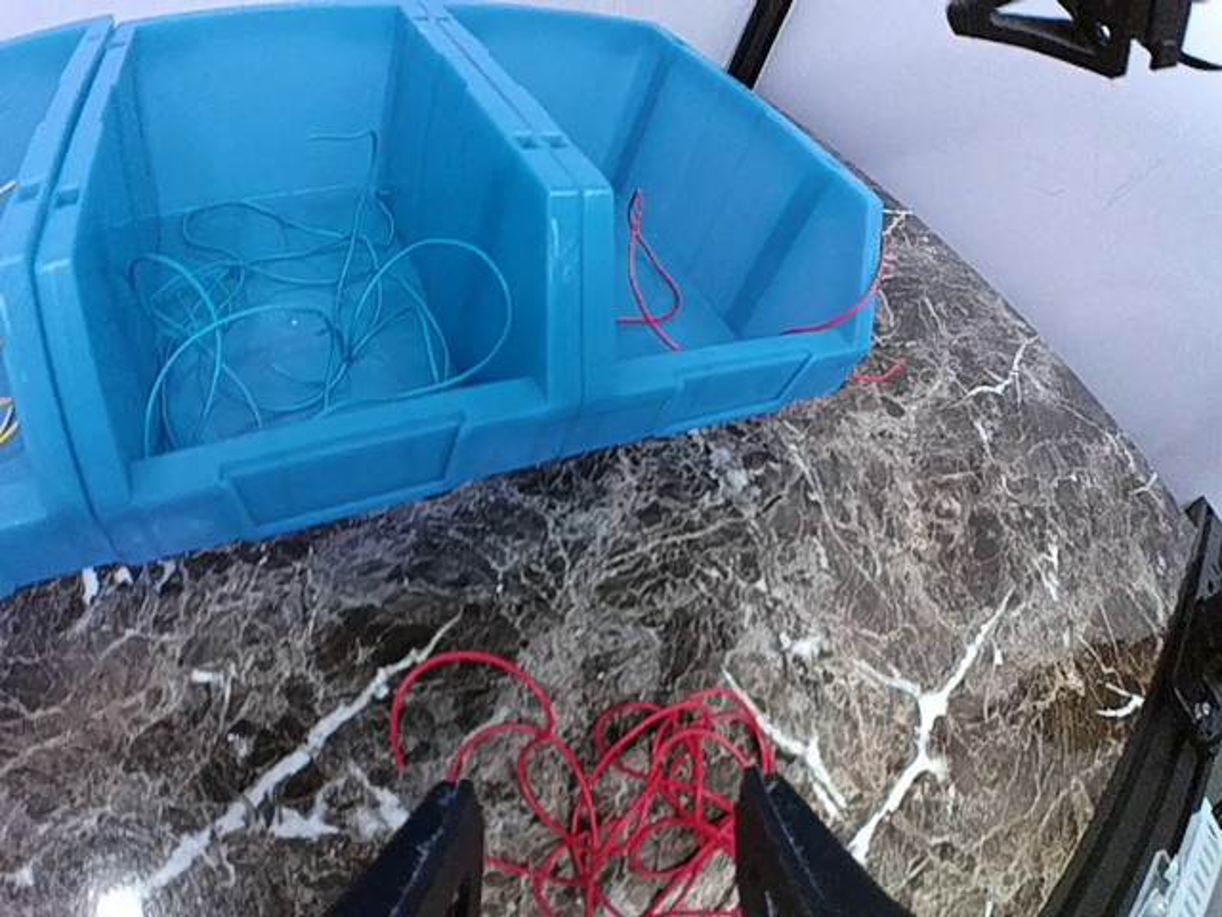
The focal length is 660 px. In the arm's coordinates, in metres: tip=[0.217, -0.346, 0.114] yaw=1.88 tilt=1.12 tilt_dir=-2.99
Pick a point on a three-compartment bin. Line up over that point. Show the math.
Three-compartment bin: pixel (749, 237)
Spot straight below the gripper: (506, 854)
Offset right in the image ~ 0.093 m
Offset up in the image ~ 0.269 m
Image right, in the arm's axes = (cos(yaw), sin(yaw)) = (cos(1.88), sin(1.88)) = (-0.304, 0.953)
Image up, in the arm's axes = (-sin(yaw), cos(yaw)) = (-0.953, -0.304)
Move = offset right * image right + offset up * image up = 0.093 * (-0.304, 0.953) + 0.269 * (-0.953, -0.304) = (-0.285, 0.007) m
New position = tip + move = (0.217, -0.346) + (-0.285, 0.007) = (-0.068, -0.339) m
Length of the move = sqrt((-0.285)**2 + 0.007**2) = 0.285 m
Already lined up (within 0.02 m)? 0.285 >= 0.02, so no
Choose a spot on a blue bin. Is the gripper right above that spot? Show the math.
Blue bin: pixel (239, 115)
Spot straight below the gripper: (506, 854)
Offset right in the image ~ -0.176 m
Offset up in the image ~ 0.288 m
Image right, in the arm's axes = (cos(yaw), sin(yaw)) = (cos(1.88), sin(1.88)) = (-0.304, 0.953)
Image up, in the arm's axes = (-sin(yaw), cos(yaw)) = (-0.953, -0.304)
Move = offset right * image right + offset up * image up = -0.176 * (-0.304, 0.953) + 0.288 * (-0.953, -0.304) = (-0.221, -0.255) m
New position = tip + move = (0.217, -0.346) + (-0.221, -0.255) = (-0.004, -0.601) m
Length of the move = sqrt((-0.221)**2 + (-0.255)**2) = 0.337 m
Lined up (within 0.02 m)? 0.337 >= 0.02, so no
